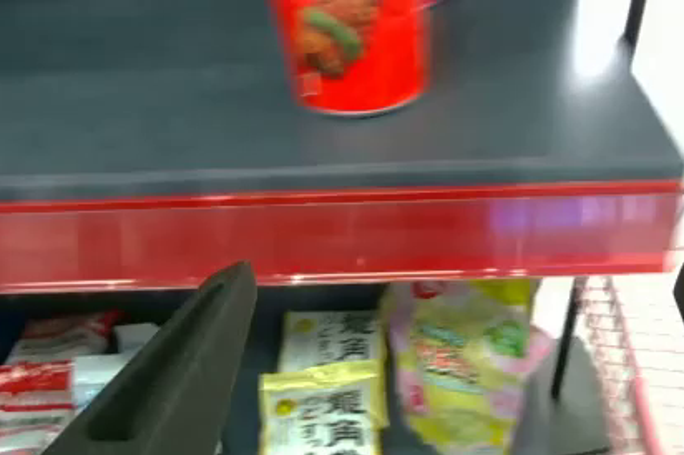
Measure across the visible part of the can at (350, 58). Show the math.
True size ≈ 6.2 cm
Endpoints: (288, 58), (429, 58)
Size in the image = 429 - 288 = 141 px
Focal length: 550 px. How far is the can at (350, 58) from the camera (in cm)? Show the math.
Distance from the camera = focal length × true size / size in the image = 550 × 6.2 / 141 = 24.2 cm
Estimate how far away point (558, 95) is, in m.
0.254
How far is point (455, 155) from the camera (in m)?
0.219
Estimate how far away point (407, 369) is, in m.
0.519
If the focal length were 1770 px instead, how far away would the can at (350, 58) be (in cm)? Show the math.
Distance from the camera = focal length × true size / size in the image = 1770 × 6.2 / 141 = 77.8 cm
